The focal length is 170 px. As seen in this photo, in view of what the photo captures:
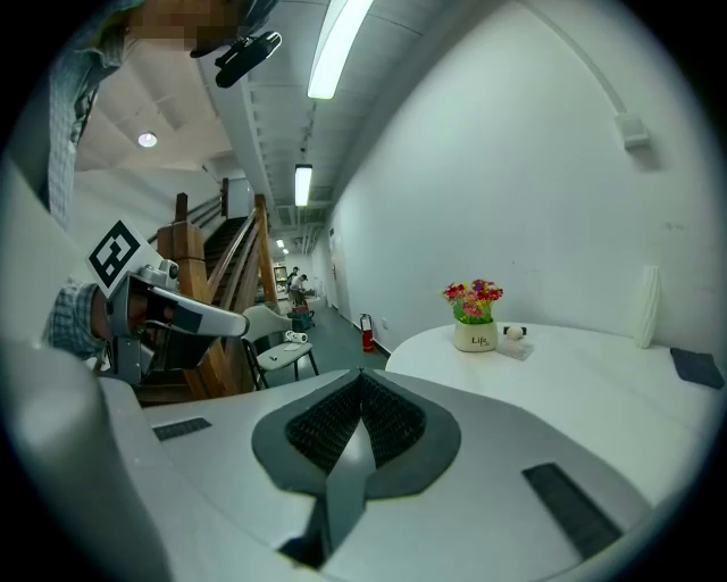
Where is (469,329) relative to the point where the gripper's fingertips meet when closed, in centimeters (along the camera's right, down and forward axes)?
(28.5, 4.5, 30.0)

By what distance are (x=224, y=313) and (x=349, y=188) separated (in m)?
2.360

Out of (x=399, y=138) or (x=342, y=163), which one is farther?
(x=342, y=163)

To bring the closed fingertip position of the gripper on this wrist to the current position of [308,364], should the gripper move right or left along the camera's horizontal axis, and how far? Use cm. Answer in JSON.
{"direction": "left", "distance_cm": 61.6}

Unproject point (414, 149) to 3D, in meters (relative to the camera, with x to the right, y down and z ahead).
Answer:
(0.317, -0.900, 0.887)

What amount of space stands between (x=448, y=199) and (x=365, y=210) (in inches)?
44.05

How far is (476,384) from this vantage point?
0.956ft

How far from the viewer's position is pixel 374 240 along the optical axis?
164.5 cm

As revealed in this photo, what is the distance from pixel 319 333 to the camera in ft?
8.989

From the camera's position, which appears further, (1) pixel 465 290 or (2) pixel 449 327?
(2) pixel 449 327

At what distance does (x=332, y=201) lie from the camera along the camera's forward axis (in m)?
2.968

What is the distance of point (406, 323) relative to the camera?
1.346 meters

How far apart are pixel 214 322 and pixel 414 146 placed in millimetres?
1298

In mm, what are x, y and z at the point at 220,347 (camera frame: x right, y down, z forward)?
(-682, 265, 665)

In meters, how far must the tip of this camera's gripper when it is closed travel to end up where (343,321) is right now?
3.218

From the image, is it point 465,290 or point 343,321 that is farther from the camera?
point 343,321

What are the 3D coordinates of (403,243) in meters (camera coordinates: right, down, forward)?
(0.289, -0.347, 1.206)

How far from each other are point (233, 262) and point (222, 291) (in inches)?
15.13

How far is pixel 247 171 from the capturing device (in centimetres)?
159.2

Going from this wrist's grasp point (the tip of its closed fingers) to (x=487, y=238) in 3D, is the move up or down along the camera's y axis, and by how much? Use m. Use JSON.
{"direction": "up", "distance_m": 0.280}

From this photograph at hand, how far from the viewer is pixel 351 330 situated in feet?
8.951

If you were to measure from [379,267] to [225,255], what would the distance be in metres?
1.278

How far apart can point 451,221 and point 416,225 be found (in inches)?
11.53

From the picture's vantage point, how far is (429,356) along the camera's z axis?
0.438 metres

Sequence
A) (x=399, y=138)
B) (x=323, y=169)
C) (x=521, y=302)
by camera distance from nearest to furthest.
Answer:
(x=521, y=302) → (x=399, y=138) → (x=323, y=169)

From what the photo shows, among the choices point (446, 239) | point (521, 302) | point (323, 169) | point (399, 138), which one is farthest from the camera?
point (323, 169)

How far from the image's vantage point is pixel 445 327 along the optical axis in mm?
602
